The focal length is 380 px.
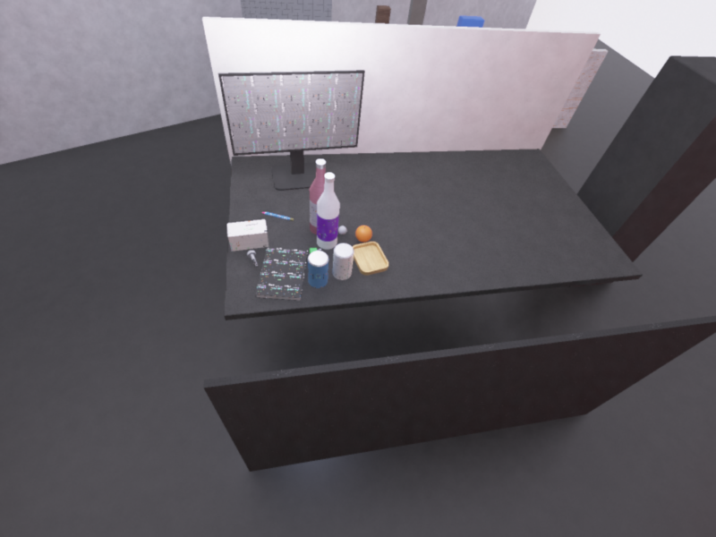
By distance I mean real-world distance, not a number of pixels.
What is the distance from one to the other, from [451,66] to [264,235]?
3.419 feet

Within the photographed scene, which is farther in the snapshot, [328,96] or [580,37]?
[580,37]

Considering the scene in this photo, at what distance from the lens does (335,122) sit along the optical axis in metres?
1.508

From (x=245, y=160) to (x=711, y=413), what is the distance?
256.4cm

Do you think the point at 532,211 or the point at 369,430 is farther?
the point at 532,211

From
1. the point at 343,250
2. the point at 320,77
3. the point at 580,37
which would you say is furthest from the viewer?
the point at 580,37

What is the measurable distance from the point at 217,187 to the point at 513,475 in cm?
241.1

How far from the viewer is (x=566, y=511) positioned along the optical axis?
1564mm

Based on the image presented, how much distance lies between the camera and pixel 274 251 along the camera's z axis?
4.459 ft

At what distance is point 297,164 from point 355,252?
0.507m

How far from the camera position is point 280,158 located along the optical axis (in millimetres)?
1739

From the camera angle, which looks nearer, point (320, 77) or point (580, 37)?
point (320, 77)

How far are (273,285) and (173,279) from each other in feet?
3.730

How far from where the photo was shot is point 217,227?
7.884 ft

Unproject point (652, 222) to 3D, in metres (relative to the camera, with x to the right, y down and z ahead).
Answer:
(1.522, -0.238, 1.972)

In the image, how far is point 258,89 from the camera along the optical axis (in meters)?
1.339

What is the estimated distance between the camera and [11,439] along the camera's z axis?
1549mm

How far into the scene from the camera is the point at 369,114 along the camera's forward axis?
5.504 feet

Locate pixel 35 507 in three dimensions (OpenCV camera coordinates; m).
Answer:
(-1.194, 0.886, 1.414)

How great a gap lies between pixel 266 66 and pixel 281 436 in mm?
1343

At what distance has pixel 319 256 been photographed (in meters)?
1.222

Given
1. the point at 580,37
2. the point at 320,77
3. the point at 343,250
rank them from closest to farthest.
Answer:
1. the point at 343,250
2. the point at 320,77
3. the point at 580,37

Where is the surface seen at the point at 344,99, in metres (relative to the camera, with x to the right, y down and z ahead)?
(-0.053, -0.639, 1.447)
